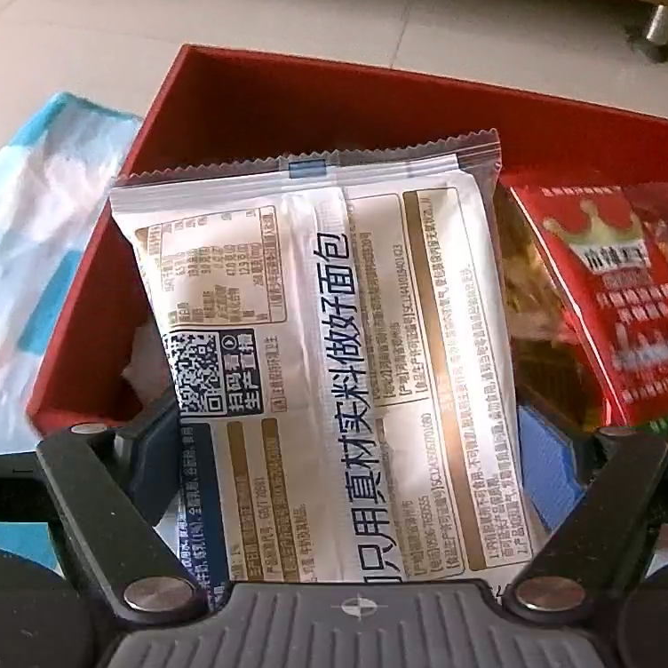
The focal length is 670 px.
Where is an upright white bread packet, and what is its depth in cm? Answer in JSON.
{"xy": [325, 356], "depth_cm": 13.7}
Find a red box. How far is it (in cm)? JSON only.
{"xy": [432, 99], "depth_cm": 29.3}
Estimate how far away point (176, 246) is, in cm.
14.1
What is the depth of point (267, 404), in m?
0.131
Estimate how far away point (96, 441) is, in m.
0.103
